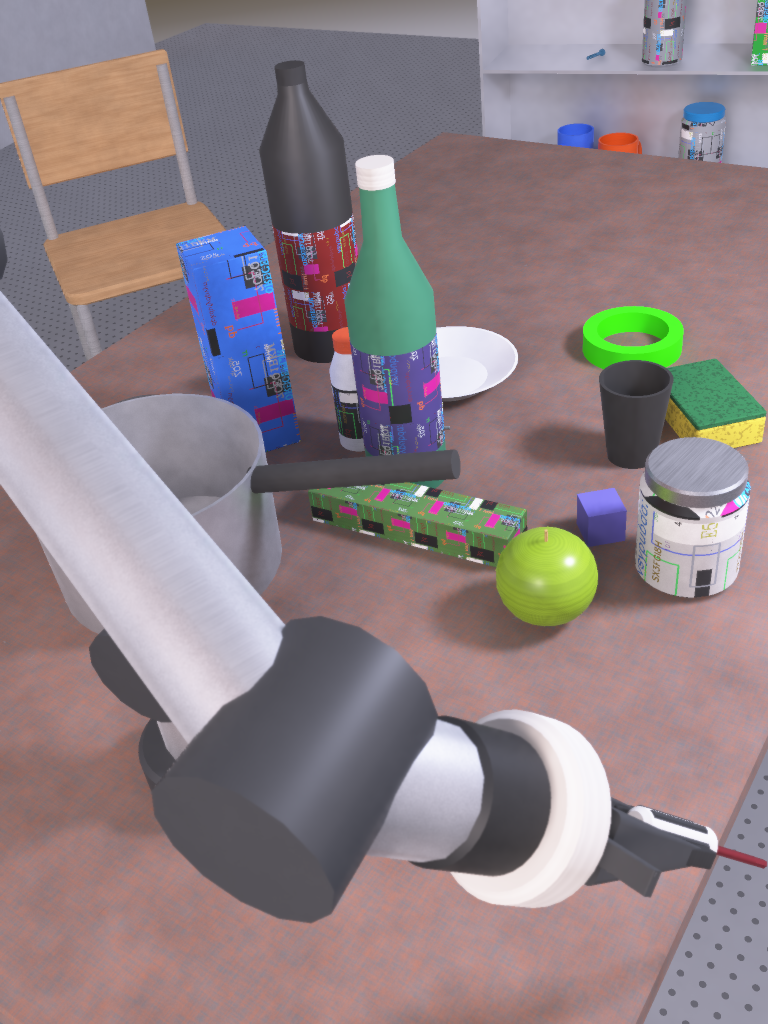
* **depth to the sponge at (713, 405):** 96.5 cm.
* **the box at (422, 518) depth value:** 87.8 cm.
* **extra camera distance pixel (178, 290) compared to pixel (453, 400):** 238.2 cm.
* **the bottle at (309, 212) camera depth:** 106.4 cm.
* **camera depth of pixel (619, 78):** 189.4 cm.
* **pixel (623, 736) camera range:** 72.0 cm.
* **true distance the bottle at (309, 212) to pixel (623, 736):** 62.8 cm.
